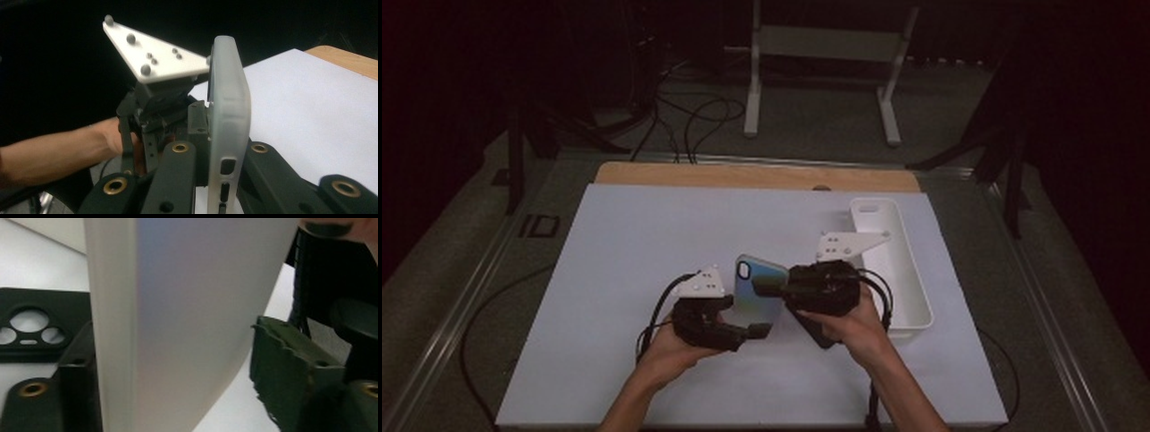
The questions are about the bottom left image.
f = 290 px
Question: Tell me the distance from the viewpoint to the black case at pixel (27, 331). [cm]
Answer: ~21.9 cm

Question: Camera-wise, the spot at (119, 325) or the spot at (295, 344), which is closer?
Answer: The spot at (119, 325)

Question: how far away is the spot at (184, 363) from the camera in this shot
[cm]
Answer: ~9.1 cm

